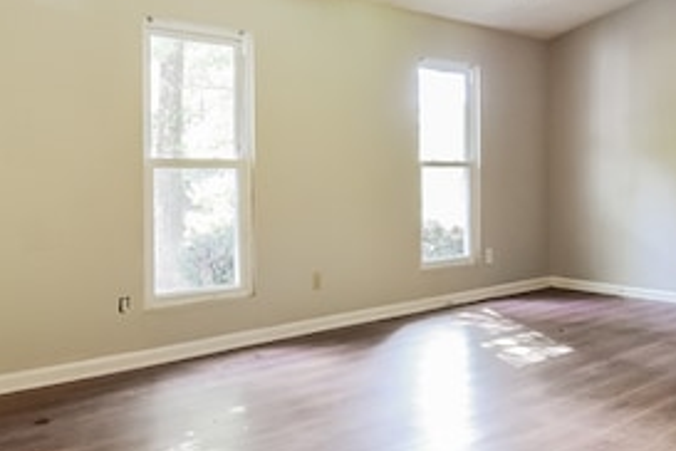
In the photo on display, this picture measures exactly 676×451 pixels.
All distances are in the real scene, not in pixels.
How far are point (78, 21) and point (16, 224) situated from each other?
1178 mm

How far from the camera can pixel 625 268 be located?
20.6 ft

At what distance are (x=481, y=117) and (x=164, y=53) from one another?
122 inches

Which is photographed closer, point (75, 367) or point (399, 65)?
point (75, 367)

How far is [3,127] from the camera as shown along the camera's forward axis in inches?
142

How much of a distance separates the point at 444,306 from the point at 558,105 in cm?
247

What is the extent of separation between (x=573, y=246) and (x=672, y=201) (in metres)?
1.12

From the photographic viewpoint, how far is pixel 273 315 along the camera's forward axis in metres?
4.78

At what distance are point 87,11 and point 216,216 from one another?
58.0 inches

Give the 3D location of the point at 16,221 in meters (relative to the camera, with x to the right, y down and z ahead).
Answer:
(-1.72, -0.03, 3.69)

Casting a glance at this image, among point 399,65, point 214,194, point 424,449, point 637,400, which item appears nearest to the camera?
point 424,449

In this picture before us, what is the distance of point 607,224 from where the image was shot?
6.39m

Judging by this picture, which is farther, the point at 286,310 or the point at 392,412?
the point at 286,310

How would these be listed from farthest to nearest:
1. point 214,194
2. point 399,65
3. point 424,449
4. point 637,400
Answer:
point 399,65 → point 214,194 → point 637,400 → point 424,449

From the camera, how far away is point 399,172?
553 centimetres

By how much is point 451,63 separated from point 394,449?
3.99m

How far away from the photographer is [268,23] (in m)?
4.65

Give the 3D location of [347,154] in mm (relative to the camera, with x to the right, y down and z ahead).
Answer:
(80, -546, 5158)

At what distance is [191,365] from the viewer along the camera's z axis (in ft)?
13.7

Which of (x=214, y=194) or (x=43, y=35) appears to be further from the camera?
(x=214, y=194)

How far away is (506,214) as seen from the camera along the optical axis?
6460 millimetres

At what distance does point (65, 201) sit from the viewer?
385cm

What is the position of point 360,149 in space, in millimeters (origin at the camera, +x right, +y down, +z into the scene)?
(177, -593, 5240)
